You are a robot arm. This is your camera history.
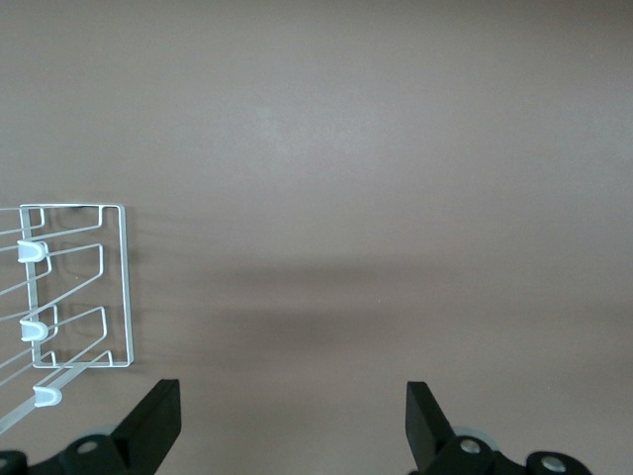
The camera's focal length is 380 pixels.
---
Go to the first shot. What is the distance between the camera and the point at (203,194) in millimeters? 513
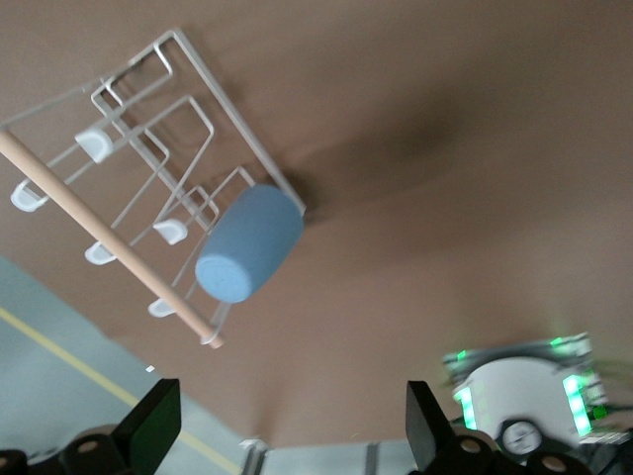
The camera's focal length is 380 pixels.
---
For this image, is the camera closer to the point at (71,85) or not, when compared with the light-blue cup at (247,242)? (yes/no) No.
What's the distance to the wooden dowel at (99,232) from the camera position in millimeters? 290
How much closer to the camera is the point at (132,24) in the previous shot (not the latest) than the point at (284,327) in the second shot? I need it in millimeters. 123
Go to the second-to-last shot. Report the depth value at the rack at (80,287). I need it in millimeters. 498
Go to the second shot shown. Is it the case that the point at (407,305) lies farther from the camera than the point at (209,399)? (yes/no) No.
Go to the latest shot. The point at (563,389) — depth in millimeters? 519
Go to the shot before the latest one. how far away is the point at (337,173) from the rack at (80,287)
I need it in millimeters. 370
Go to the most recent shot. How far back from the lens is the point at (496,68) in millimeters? 319
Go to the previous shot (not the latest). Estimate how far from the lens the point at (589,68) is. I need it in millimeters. 505
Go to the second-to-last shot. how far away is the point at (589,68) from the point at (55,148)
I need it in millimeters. 713
